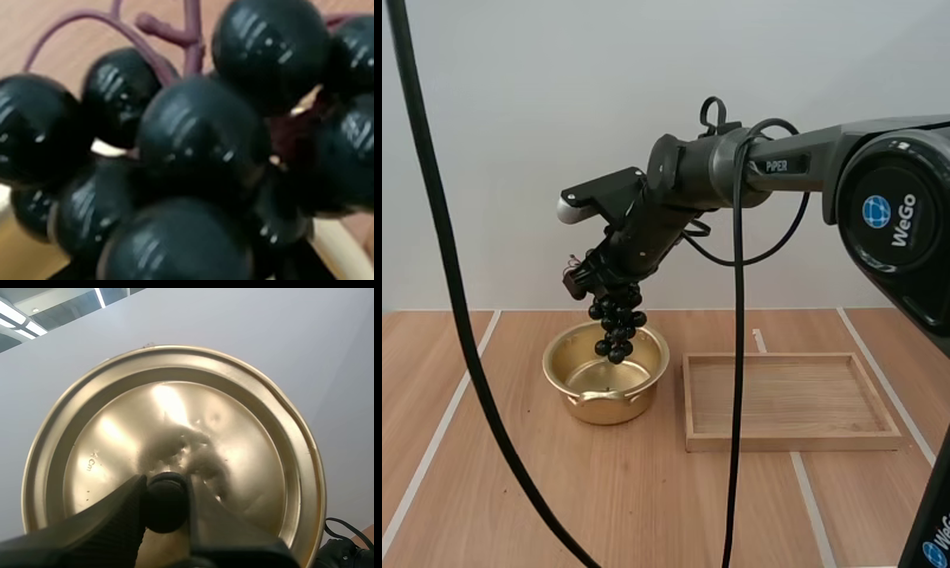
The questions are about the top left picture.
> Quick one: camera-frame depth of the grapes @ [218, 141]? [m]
0.095 m
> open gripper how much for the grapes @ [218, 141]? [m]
0.021 m
